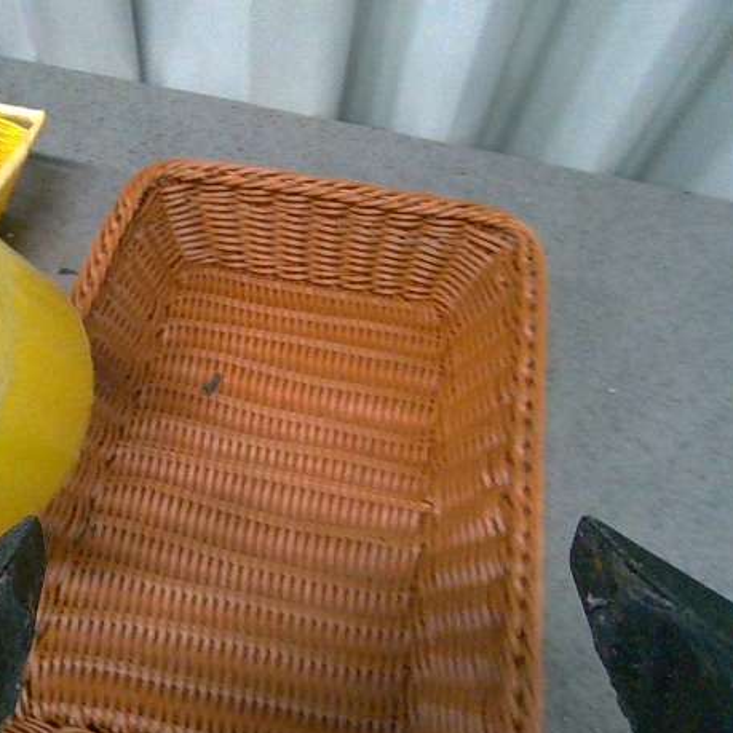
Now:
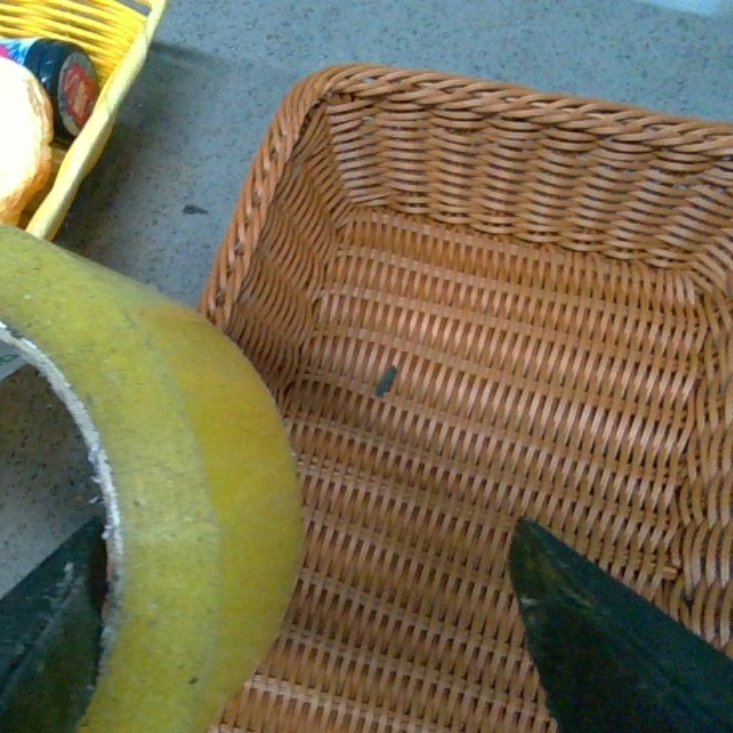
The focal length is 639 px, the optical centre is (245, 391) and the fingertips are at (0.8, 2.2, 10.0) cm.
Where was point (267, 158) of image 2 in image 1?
[114, 221]
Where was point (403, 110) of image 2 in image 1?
[216, 190]
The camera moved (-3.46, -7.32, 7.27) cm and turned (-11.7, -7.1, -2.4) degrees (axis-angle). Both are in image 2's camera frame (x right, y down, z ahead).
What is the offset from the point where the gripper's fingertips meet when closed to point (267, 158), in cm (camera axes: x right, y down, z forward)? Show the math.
Match in image 1: (114, 221)
Lens distortion: small
With the camera's turn undone = (114, 221) rotated by (11.7, 7.1, 2.4) degrees = (198, 71)
Disparity in y = 71 - 158 = -87 px
Pixels from centre = 71 - 391 = -320 px
Depth = (focal length * move down - pixels from centre * move ahead) / disparity = (639 * (-7.32) - (-320) * 7.27) / (-87) = (-4677.48 - (-2326.4)) / (-87) = -2351.08 / (-87) = 27.0 cm
Right of the camera = (x - centre x) * depth / focal length = (267 - 245) * 27.0 / 639 = 0.9 cm
Down from the camera = (y - centre y) * depth / focal length = (158 - 391) * 27.0 / 639 = -9.8 cm
Offset = (right, down, depth) - fingertips = (0.9, -9.8, 27.0) - (0.8, 2.2, 10.0) = (0.1, -12.0, 17.0) cm
Between the fingers? no
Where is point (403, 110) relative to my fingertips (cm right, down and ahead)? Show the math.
Match in image 1: (216, 190)
Lens distortion: small
With the camera's turn undone = (216, 190) rotated by (11.7, 7.1, 2.4) degrees = (309, 34)
Disparity in x = 309 - 403 = -94 px
Pixels from centre = 309 - 245 = 64 px
Depth = (focal length * move right - pixels from centre * move ahead) / disparity = (639 * (-3.46) - 64 * 7.27) / (-94) = (-2210.94 - 465.28) / (-94) = -2676.22 / (-94) = 28.5 cm
Right of the camera = (x - centre x) * depth / focal length = (403 - 245) * 28.5 / 639 = 7.0 cm
Down from the camera = (y - centre y) * depth / focal length = (110 - 391) * 28.5 / 639 = -12.5 cm
Offset = (right, down, depth) - fingertips = (7.0, -12.5, 28.5) - (0.8, 2.2, 10.0) = (6.2, -14.7, 18.5) cm
Between the fingers? no
